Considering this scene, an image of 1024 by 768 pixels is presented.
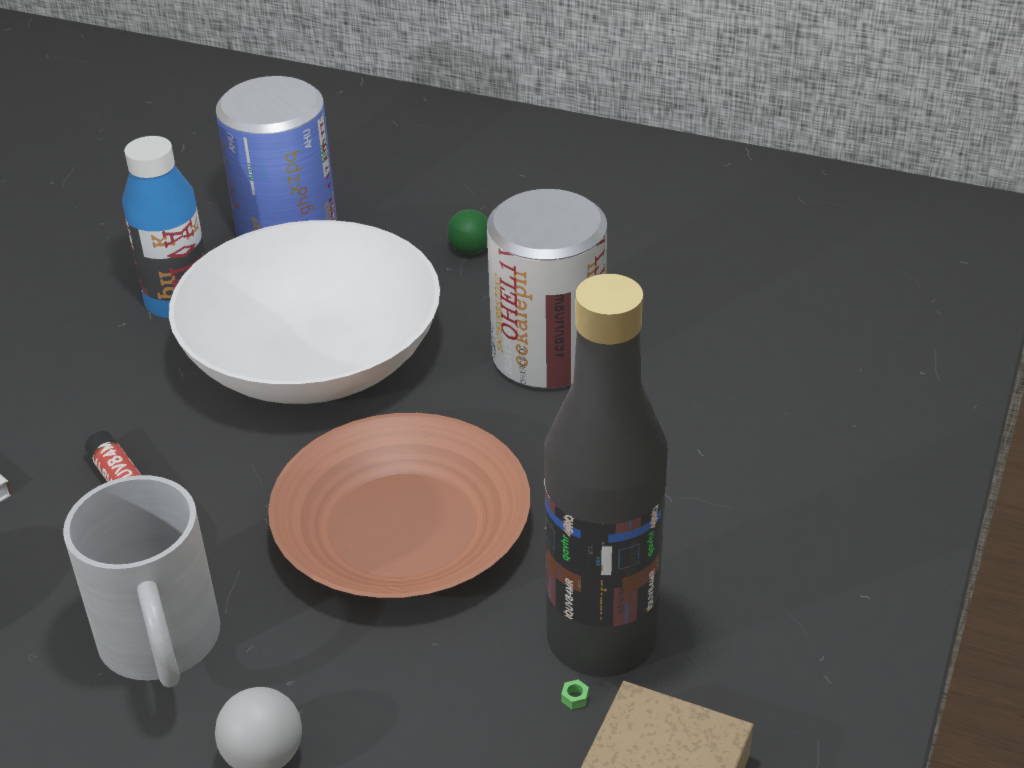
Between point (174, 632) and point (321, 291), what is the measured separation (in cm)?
32.4

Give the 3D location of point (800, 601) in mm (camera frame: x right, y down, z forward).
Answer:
(159, 120, 857)

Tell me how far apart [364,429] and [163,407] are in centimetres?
14.4

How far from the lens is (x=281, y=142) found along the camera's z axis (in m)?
1.052

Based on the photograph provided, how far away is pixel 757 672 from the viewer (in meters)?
0.820

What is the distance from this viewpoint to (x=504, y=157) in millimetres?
1212

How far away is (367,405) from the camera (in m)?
0.991

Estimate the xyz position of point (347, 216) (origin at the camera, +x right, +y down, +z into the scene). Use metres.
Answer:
(-0.123, -0.125, 1.155)

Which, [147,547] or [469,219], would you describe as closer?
[147,547]

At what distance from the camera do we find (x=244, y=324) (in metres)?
1.042

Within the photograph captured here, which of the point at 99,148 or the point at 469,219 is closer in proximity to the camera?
the point at 469,219

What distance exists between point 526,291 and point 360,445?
138 mm

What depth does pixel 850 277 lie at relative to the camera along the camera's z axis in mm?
1083

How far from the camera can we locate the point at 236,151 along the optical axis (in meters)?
1.063

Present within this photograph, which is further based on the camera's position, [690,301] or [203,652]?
[690,301]

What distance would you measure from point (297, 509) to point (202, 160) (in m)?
0.422

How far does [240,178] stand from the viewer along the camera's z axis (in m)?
1.077
